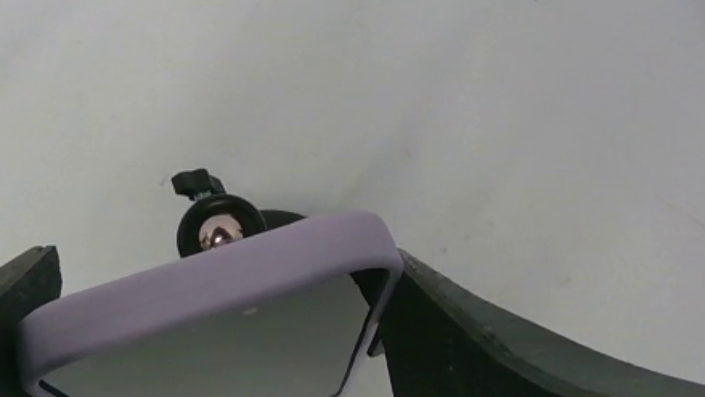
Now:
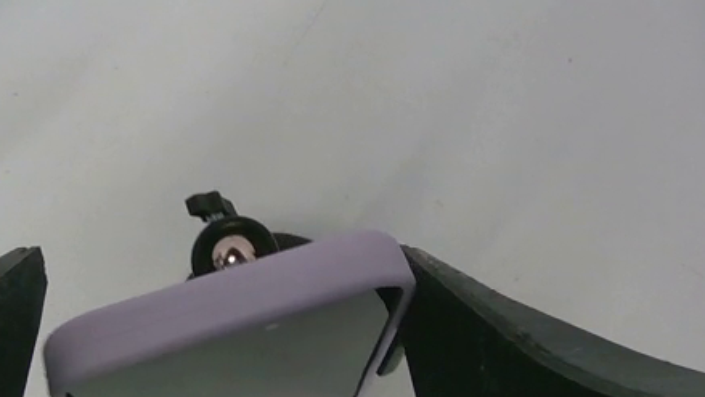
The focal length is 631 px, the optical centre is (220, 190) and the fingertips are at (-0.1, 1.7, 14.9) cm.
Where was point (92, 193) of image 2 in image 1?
[59, 171]
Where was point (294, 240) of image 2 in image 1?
[283, 216]
